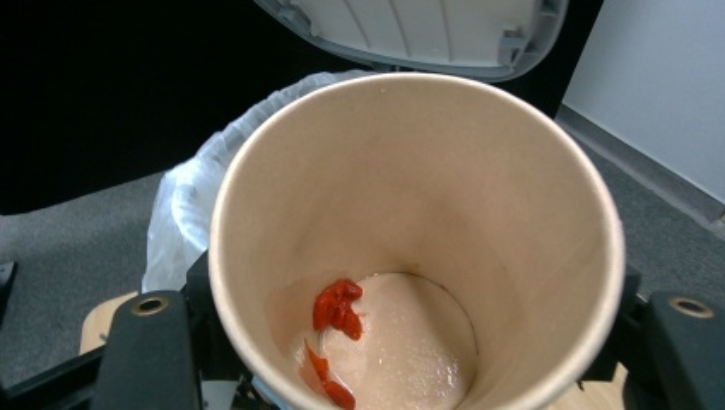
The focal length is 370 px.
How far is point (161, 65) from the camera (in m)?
1.112
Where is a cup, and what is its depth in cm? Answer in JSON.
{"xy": [411, 248], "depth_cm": 16.3}
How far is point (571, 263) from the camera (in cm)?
7.8
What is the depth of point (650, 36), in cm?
122.6
